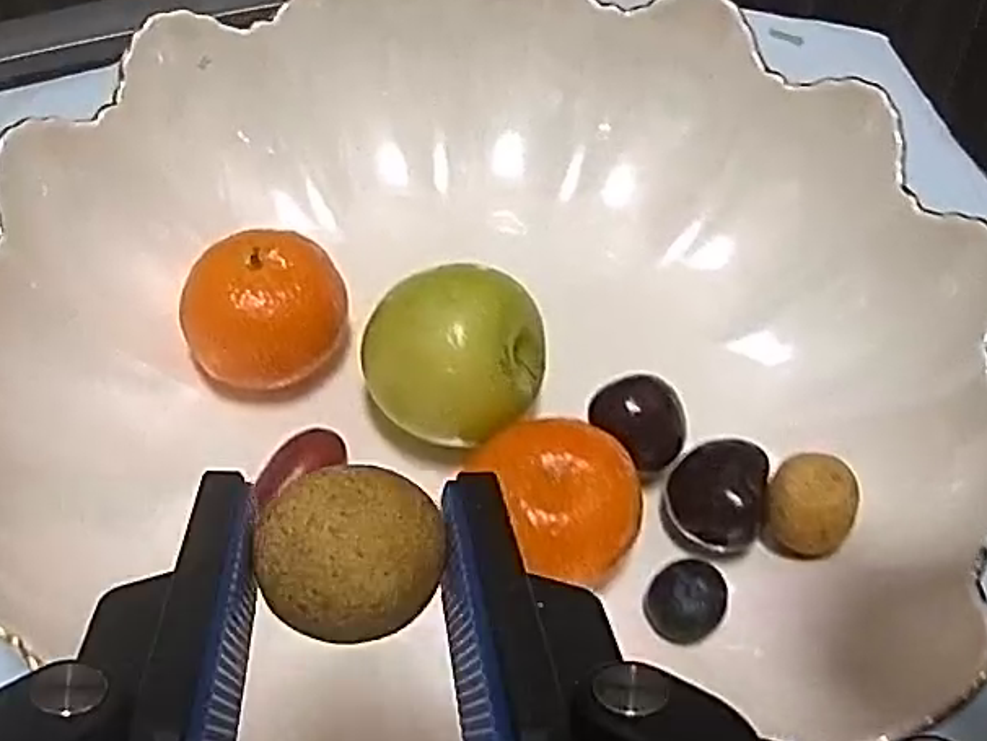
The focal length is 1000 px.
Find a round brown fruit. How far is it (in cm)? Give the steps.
Position in the image: (344, 551)
Edge pixels: (290, 627), (387, 469)
Size in pixels = √((387 - 290)² + (627 - 469)²) = 185 px
Physical size ≈ 2.2 cm
Depth = focal length · physical size / size in pixels = 1000 · 2.2 / 185 = 11.9 cm
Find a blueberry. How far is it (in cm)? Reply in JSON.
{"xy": [684, 600], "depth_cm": 23.0}
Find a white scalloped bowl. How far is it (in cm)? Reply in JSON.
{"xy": [780, 184], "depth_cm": 29.6}
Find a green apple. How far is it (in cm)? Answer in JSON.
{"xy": [455, 352], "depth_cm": 25.1}
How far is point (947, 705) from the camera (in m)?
0.158
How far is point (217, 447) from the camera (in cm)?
28.2
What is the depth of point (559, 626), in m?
0.091
